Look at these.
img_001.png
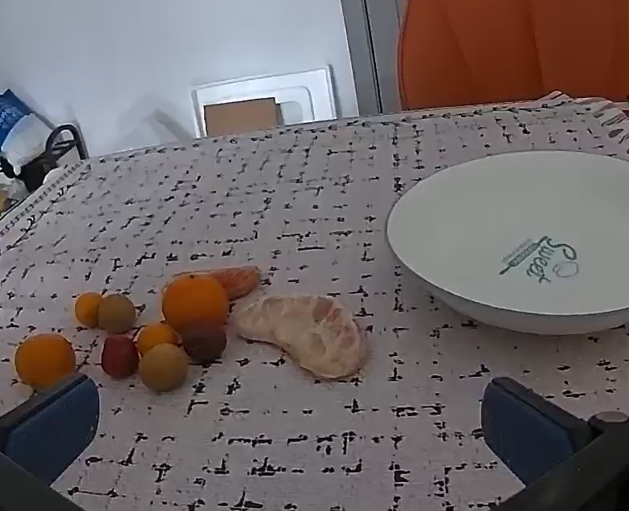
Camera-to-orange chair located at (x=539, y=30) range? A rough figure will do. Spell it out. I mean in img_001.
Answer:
eighty-five centimetres
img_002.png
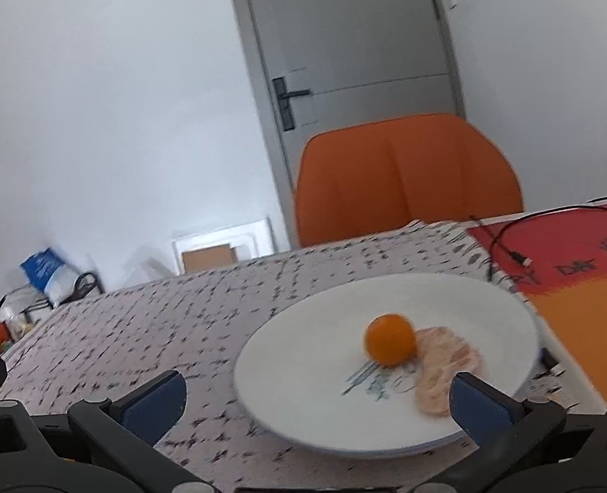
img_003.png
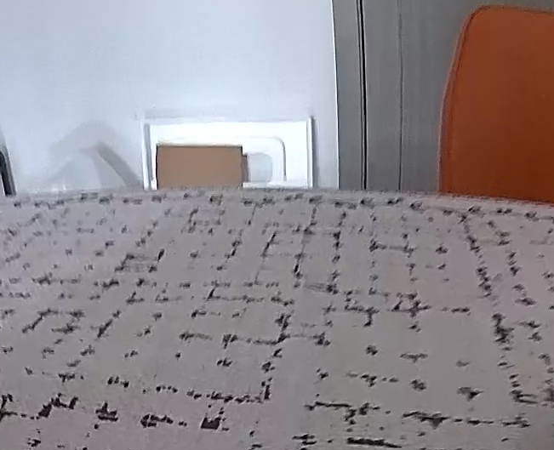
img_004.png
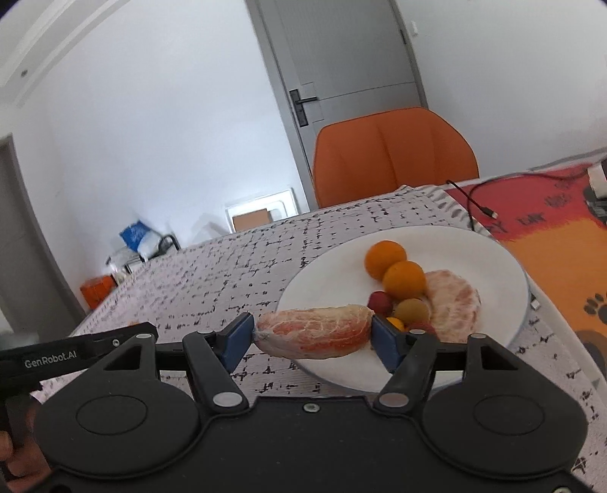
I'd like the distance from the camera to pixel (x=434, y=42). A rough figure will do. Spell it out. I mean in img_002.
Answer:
one hundred fifty-seven centimetres
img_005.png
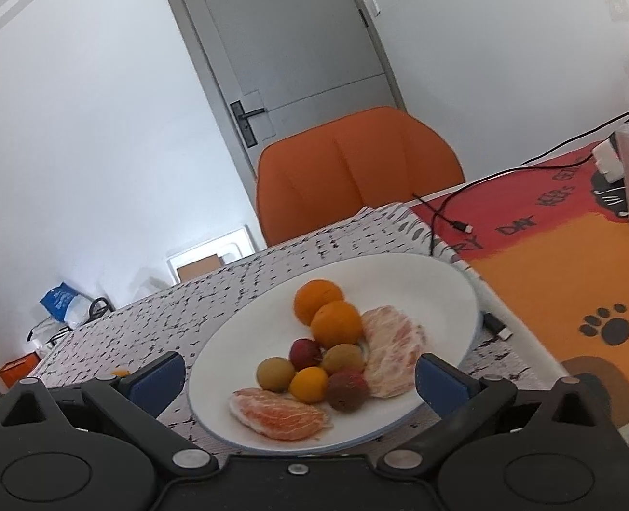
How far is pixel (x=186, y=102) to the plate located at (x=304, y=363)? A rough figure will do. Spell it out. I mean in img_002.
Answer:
one hundred sixty-four centimetres
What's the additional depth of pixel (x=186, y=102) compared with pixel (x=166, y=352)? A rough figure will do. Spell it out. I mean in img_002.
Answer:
one hundred thirty centimetres
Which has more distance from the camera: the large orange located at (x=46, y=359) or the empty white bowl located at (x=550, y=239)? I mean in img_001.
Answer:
the empty white bowl
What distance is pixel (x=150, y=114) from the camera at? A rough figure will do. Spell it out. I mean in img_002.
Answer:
one hundred sixty-nine centimetres
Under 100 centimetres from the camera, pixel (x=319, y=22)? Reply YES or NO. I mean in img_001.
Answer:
NO
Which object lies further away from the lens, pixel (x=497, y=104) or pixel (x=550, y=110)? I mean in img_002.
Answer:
pixel (x=497, y=104)
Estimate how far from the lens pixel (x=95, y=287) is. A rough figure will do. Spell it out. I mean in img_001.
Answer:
forty-four centimetres
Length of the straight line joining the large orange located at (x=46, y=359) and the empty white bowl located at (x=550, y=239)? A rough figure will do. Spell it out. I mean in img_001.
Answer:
thirty-three centimetres
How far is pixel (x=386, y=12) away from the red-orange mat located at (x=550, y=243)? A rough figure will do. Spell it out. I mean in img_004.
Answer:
one hundred seventy-three centimetres
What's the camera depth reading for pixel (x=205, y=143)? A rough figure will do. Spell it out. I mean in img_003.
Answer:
one hundred seventy-two centimetres
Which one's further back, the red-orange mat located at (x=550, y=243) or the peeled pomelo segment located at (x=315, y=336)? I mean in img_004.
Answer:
the red-orange mat
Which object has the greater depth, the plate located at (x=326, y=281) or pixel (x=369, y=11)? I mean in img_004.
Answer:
pixel (x=369, y=11)
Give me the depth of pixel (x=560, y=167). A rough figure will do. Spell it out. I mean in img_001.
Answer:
forty-one centimetres
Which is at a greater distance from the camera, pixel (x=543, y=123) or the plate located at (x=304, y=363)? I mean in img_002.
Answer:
pixel (x=543, y=123)
